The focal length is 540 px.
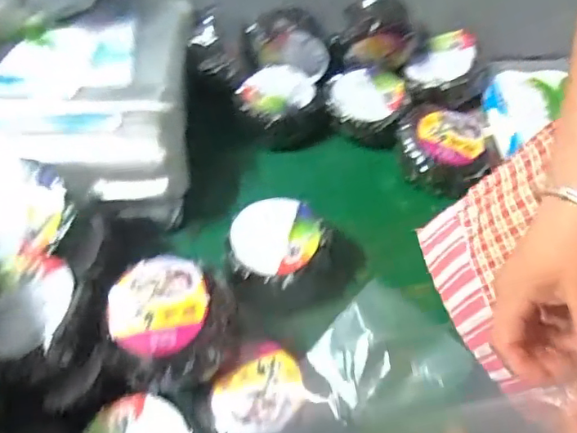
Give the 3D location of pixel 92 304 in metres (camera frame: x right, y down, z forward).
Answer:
(-0.337, 0.151, 0.922)

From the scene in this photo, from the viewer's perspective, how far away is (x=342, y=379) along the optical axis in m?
0.305

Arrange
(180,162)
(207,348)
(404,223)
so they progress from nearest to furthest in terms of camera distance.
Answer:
(207,348) < (180,162) < (404,223)

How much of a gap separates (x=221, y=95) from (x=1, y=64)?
1.347ft

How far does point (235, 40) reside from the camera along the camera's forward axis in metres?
1.160

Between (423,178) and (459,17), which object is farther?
(459,17)

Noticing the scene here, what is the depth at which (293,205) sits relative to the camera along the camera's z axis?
3.148 feet

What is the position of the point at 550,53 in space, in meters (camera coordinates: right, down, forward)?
(0.625, -0.389, 1.276)

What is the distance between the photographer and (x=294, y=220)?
0.951 m

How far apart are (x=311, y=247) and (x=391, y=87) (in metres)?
0.451

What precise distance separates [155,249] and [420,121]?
22.90 inches

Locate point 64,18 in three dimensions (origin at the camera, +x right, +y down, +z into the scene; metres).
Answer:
(-0.433, -0.384, 1.036)

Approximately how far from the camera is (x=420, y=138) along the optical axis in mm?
1062

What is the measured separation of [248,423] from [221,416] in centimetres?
4.0

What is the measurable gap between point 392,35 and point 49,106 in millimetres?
709

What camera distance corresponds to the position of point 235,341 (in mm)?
886

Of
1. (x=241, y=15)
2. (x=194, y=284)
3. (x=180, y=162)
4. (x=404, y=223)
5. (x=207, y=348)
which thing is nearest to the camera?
(x=194, y=284)

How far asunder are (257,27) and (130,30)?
267mm

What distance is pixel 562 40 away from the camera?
125.2 cm

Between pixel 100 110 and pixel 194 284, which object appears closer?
pixel 194 284

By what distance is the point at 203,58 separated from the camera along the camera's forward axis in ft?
3.674

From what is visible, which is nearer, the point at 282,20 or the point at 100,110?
the point at 100,110

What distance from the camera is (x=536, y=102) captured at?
116.3 cm
